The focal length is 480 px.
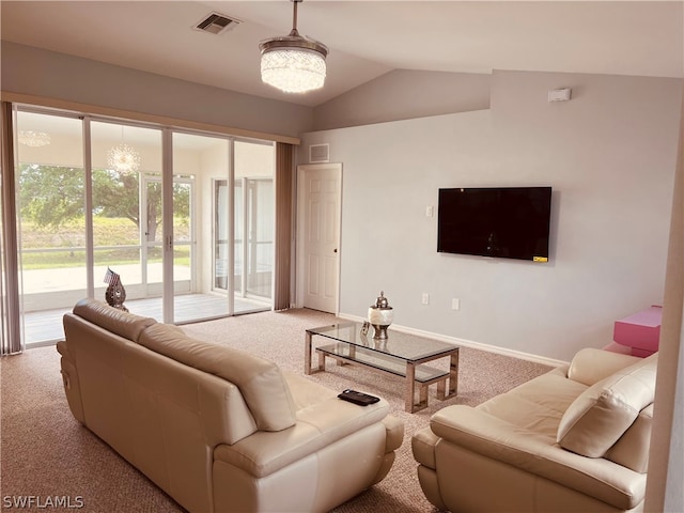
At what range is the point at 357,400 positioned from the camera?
2293 mm

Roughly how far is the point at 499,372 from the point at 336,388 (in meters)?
1.58

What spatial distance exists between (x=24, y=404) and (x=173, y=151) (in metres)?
3.24

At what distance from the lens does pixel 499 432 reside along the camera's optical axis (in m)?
2.03

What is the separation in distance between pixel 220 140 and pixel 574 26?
4426 mm

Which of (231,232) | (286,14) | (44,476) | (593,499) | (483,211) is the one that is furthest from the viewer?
(231,232)

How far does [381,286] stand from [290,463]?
14.1 feet

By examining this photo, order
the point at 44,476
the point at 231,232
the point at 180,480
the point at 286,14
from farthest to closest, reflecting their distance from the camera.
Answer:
the point at 231,232
the point at 286,14
the point at 44,476
the point at 180,480

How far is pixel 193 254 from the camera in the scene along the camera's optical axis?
20.0 feet

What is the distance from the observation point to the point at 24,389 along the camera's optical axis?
12.2ft

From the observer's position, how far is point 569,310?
4574 mm

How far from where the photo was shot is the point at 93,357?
2664mm

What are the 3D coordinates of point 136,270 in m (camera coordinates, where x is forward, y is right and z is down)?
(5.54, -2.37, 0.17)

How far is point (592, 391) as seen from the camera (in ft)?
6.26

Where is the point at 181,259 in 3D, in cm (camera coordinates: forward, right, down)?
(592, -198, 3)

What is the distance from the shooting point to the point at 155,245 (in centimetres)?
564

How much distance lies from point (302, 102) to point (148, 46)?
97.8 inches

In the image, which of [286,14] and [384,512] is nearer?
[384,512]

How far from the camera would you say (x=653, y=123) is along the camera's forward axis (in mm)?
4031

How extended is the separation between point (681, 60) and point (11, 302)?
5867mm

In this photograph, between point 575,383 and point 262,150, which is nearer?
point 575,383

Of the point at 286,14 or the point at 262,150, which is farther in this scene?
the point at 262,150

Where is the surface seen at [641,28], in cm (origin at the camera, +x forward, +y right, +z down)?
(273, 170, -129)
